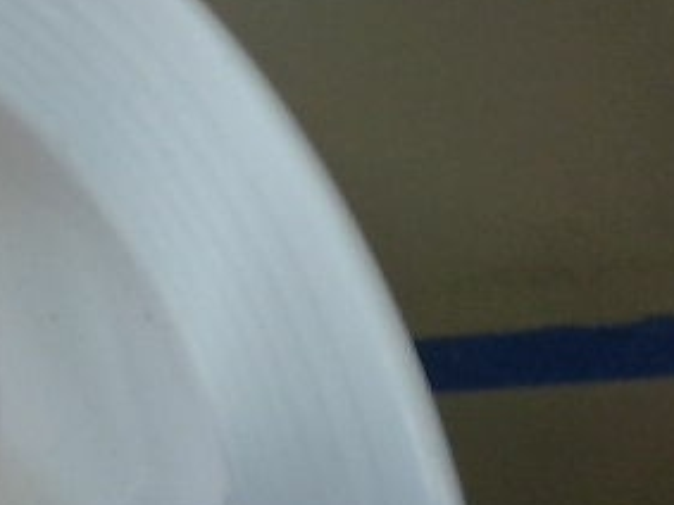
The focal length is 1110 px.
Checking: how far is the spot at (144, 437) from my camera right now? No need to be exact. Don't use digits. Sixteen centimetres
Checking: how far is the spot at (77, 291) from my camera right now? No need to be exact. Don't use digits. Sixteen centimetres
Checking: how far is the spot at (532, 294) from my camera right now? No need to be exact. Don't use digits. Twenty centimetres
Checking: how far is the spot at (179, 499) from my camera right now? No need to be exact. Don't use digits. Sixteen centimetres
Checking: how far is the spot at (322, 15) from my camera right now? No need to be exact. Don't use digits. Twenty-one centimetres
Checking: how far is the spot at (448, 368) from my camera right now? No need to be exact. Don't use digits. Twenty centimetres
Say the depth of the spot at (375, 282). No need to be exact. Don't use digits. Twelve centimetres
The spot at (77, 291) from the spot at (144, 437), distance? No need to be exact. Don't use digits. Two centimetres
